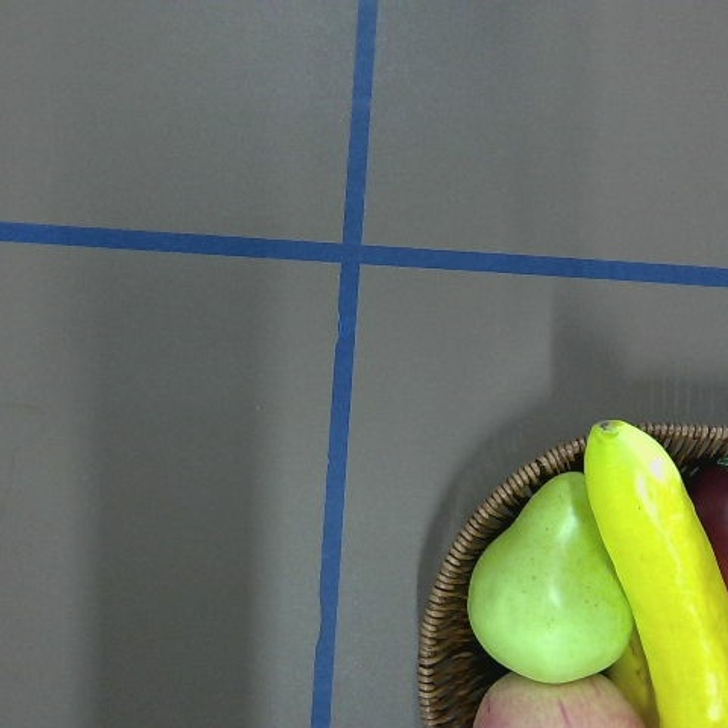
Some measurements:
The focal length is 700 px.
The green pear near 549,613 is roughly 6.6 centimetres across.
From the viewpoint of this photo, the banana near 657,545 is 28.4 centimetres away.
